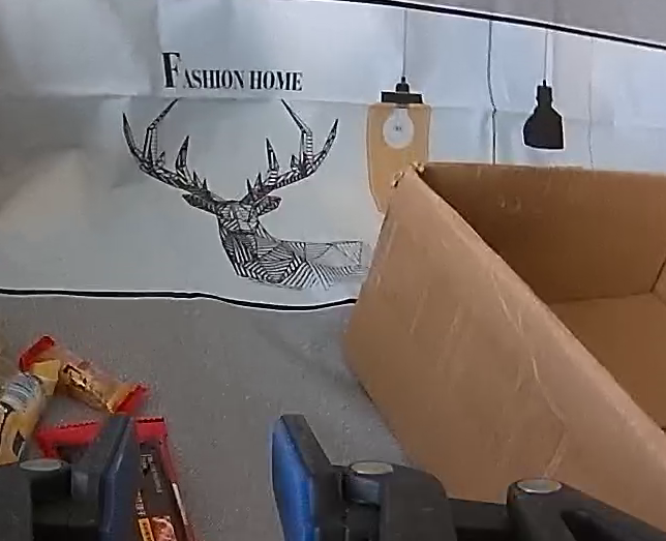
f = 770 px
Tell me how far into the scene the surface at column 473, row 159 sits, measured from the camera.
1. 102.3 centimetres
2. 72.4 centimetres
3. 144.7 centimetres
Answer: 2
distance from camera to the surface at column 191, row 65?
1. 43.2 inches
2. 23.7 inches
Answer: 2
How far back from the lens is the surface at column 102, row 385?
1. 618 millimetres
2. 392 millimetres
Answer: 2
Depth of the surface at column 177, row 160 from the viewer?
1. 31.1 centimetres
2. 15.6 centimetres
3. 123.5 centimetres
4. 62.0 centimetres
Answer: 4
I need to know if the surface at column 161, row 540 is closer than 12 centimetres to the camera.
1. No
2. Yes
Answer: 1
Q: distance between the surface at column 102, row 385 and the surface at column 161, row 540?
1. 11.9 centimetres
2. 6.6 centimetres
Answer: 1
